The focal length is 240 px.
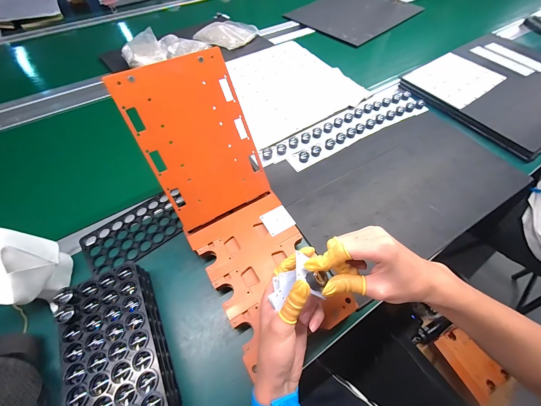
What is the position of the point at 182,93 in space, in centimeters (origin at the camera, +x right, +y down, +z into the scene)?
(-12.7, -15.7, 33.8)

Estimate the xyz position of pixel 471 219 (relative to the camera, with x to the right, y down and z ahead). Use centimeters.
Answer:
(37.2, 3.1, 43.5)

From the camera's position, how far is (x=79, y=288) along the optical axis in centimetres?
32.2

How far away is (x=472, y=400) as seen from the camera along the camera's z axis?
0.672 metres

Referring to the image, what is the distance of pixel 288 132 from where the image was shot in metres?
0.562

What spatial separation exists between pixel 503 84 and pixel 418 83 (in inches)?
9.33

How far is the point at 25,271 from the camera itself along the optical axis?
30.9 cm

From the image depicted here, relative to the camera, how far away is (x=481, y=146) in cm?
54.5

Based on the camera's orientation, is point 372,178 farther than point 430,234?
Yes

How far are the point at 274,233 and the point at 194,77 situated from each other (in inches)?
10.41

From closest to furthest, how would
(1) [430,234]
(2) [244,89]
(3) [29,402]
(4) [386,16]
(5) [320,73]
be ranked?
(3) [29,402] → (1) [430,234] → (2) [244,89] → (5) [320,73] → (4) [386,16]

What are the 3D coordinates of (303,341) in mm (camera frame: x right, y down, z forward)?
(41, 171, 290)

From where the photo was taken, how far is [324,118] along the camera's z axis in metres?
0.593

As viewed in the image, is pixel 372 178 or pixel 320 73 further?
pixel 320 73

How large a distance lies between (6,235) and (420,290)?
49.7 cm

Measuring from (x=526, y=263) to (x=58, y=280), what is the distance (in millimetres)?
1111

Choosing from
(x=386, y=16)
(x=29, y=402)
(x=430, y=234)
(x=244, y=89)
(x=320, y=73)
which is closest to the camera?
(x=29, y=402)

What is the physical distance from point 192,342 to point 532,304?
48.13 inches

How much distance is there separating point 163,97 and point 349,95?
0.500 meters

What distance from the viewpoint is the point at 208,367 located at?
12.73 inches

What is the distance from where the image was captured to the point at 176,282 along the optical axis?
384 millimetres

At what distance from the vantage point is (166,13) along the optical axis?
1054mm

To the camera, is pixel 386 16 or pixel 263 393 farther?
pixel 386 16
